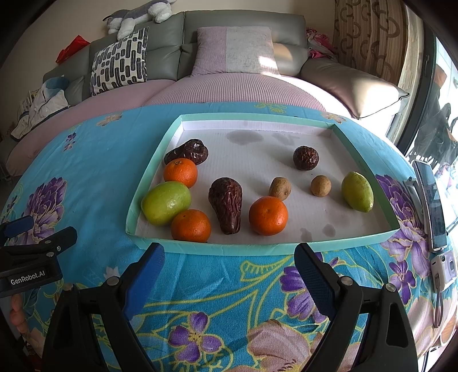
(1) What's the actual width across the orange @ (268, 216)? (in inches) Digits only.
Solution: 1.4
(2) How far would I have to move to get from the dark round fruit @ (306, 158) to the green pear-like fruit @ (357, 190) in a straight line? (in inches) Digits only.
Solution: 3.0
